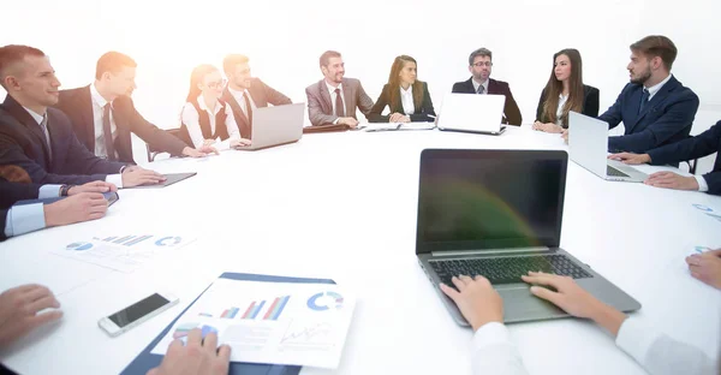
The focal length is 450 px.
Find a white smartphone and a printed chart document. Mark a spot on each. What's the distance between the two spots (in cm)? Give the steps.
White smartphone: pixel (137, 313), depth: about 76.2 cm
Printed chart document: pixel (270, 322), depth: about 71.8 cm
Gap in the image plane: about 23.5 cm
Depth gap = 76.2 - 71.8 = 4.4 cm
Distance = sqrt(gap in the image plane^2 + depth gap^2) = sqrt(23.5^2 + 4.4^2) = 23.9 cm
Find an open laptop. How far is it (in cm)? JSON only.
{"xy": [500, 226], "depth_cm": 90.8}
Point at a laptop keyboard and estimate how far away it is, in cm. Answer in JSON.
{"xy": [507, 268], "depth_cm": 83.7}
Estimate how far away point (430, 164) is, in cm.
85.3
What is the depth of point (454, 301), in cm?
75.1
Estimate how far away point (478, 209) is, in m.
0.897
